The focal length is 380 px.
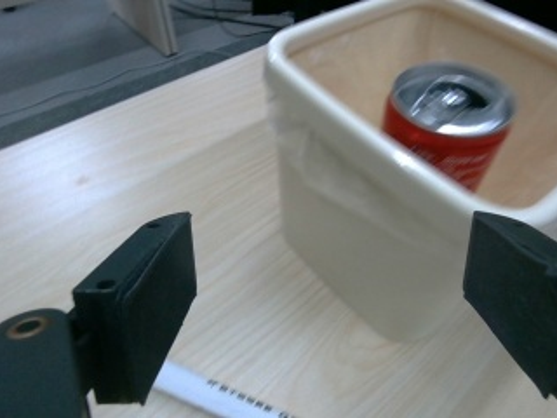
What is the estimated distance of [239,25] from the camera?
1.865 metres

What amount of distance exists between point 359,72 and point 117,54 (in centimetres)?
171.6

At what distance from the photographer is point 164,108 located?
0.405 meters

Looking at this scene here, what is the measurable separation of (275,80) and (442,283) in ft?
0.420

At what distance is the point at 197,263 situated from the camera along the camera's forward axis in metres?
0.286

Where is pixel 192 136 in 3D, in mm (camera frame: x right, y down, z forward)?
(-83, -71, 376)

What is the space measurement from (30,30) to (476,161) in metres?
2.201

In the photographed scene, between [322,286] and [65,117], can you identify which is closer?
[322,286]

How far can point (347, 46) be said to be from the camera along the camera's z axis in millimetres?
234

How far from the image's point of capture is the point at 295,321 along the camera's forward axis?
25.8cm

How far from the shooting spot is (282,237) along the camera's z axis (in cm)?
30.1

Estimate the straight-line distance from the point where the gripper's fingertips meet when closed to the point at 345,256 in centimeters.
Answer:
12.1

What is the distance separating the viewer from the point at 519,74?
0.756 ft

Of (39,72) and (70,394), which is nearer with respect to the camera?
(70,394)

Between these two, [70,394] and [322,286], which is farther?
[322,286]

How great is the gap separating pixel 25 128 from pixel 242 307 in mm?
1447

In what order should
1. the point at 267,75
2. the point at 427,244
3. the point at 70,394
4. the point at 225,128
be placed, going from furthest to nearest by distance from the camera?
the point at 225,128 > the point at 267,75 > the point at 427,244 > the point at 70,394

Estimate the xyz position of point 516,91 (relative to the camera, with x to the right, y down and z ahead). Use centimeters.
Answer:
(15.6, -7.7, 23.7)

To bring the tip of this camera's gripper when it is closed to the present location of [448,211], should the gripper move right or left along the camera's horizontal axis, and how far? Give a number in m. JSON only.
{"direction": "right", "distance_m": 0.046}

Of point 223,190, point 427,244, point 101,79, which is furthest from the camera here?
point 101,79

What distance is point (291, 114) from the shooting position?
0.613 feet

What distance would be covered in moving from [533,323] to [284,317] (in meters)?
0.202

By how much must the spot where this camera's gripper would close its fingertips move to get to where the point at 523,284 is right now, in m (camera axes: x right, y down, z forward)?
(0.032, 0.008, -0.040)

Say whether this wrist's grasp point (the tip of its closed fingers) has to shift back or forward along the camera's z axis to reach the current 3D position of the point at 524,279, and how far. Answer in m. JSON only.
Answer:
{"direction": "back", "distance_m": 0.040}

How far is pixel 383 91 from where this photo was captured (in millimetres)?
285

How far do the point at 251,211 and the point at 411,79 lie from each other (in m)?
0.179

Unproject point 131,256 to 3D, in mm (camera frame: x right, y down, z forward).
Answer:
(-29, 9, 76)
